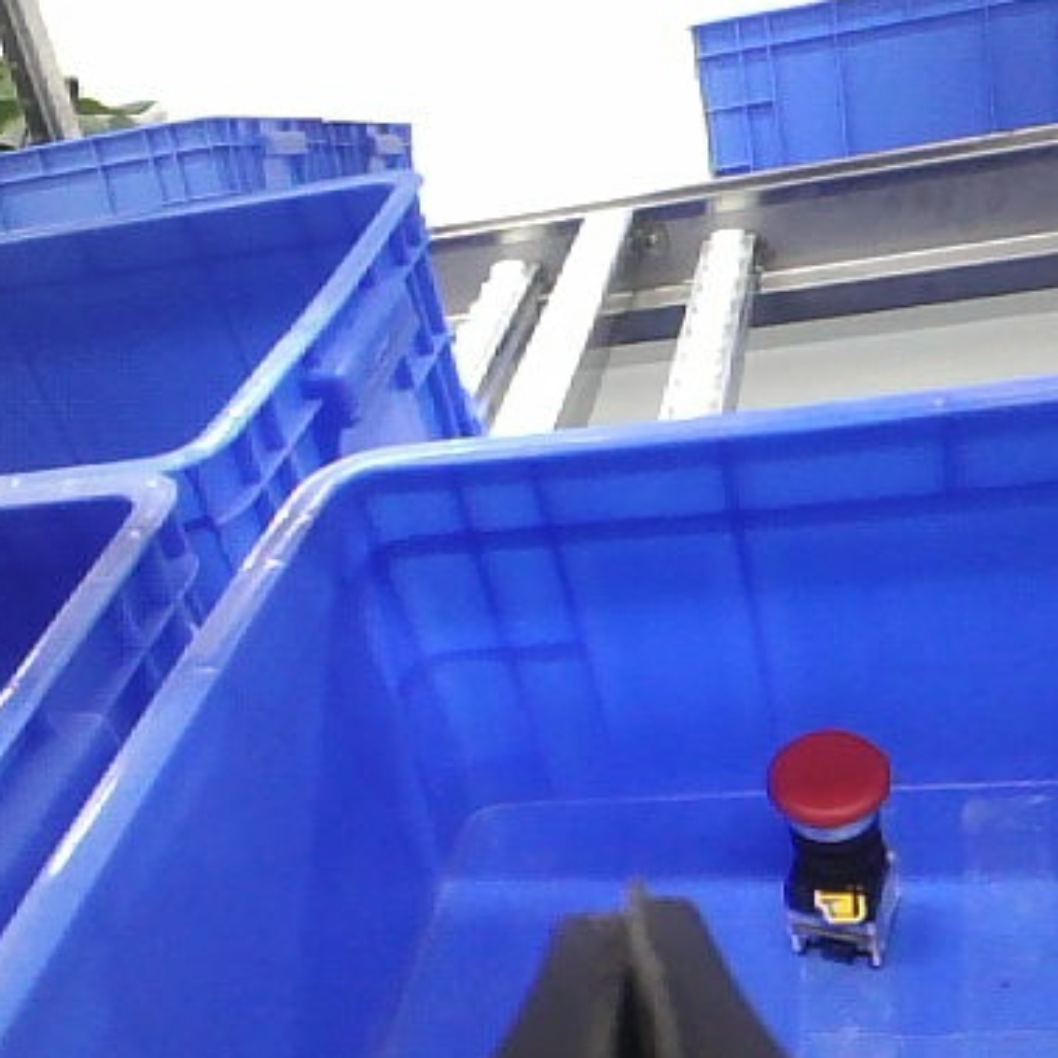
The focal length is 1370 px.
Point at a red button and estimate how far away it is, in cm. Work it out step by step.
Position in the image: (829, 776)
Edges: (771, 779), (888, 779)
Size in the image = 888 - 771 = 117 px
Actual size ≈ 3.6 cm
Distance from the camera = focal length * actual size / size in the image = 1370 * 3.6 / 117 = 42.2 cm
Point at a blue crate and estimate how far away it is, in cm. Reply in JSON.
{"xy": [141, 169], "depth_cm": 151.7}
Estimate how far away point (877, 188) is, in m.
1.052
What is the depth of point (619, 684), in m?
0.510
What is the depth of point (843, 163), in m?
1.064
